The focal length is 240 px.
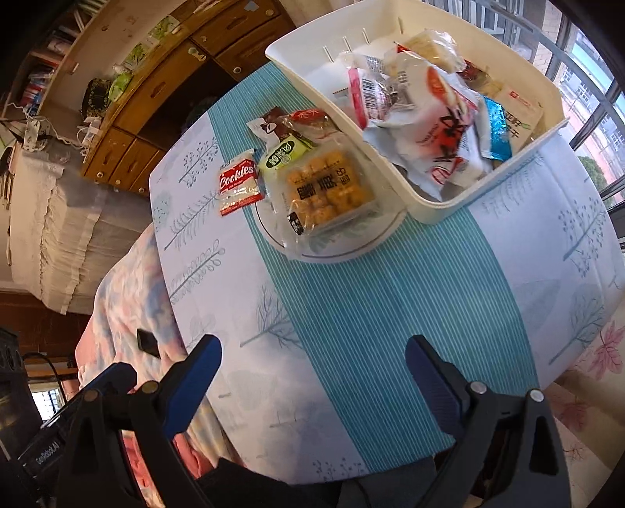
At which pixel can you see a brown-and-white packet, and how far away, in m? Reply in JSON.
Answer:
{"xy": [270, 125], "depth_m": 0.290}

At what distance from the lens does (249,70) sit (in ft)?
2.468

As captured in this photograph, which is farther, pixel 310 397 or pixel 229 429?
pixel 229 429

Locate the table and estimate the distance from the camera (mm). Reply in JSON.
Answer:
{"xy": [352, 352], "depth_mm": 245}

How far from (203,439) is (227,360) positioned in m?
0.379

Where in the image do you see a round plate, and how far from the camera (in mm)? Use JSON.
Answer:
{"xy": [336, 250], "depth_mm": 259}

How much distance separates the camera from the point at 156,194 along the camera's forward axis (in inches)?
16.11

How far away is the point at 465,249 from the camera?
8.18 inches

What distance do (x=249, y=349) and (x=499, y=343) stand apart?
0.982 ft

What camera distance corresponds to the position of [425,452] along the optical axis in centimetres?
19.9

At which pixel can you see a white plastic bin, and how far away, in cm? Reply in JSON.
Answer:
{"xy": [435, 210], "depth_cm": 15.0}

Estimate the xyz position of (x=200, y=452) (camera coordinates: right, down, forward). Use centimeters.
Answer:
(-31.5, 51.3, 46.7)

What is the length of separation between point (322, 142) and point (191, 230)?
0.813ft

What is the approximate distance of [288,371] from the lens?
270mm

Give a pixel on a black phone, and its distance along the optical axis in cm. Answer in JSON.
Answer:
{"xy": [147, 342], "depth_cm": 60.0}

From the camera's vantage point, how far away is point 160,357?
1.868ft

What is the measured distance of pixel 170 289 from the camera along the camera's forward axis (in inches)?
14.31

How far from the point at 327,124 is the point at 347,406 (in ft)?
1.070

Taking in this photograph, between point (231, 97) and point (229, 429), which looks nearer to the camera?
point (229, 429)

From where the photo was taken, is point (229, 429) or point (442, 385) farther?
point (229, 429)

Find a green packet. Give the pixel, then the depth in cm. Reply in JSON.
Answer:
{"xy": [279, 154], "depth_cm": 27.5}

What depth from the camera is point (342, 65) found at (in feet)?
0.887

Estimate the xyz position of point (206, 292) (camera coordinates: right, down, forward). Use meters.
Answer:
(-0.158, 0.035, 0.327)
